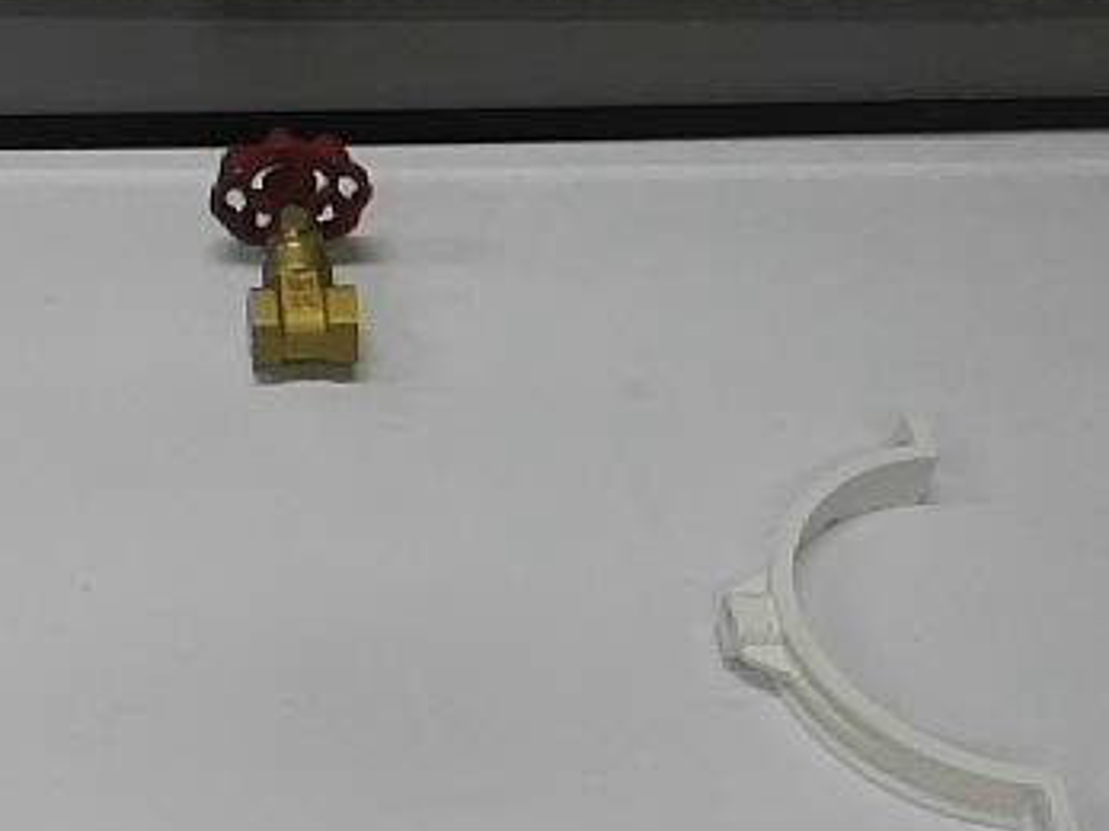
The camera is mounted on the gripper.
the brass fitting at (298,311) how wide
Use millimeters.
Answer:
28 mm.
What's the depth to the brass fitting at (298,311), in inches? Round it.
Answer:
19 in.
